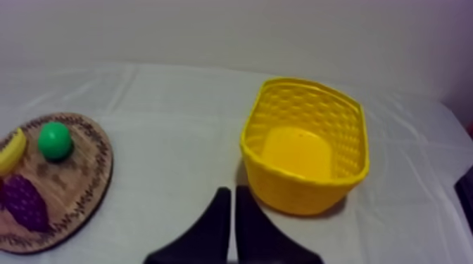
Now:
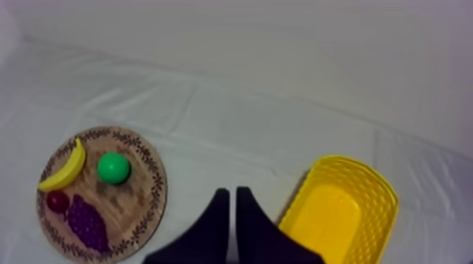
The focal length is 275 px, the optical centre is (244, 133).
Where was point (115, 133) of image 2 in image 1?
[57, 118]
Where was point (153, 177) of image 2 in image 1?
[97, 146]
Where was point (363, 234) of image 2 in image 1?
[339, 159]
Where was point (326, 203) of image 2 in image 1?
[288, 142]
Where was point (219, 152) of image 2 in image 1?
[164, 117]
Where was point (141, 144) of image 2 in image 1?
[84, 122]
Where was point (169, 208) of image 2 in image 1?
[117, 172]
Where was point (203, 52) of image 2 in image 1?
[139, 40]
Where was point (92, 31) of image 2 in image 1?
[33, 42]
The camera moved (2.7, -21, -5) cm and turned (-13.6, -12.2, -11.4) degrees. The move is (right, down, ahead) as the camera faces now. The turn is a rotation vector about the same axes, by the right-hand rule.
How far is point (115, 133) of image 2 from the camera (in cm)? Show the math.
Same point in image 1: (57, 118)
Lens distortion: too large to triangulate
Depth ≈ 55.3 cm
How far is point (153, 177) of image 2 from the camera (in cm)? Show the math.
Same point in image 1: (97, 146)
Lens distortion: too large to triangulate
Depth ≈ 50.8 cm
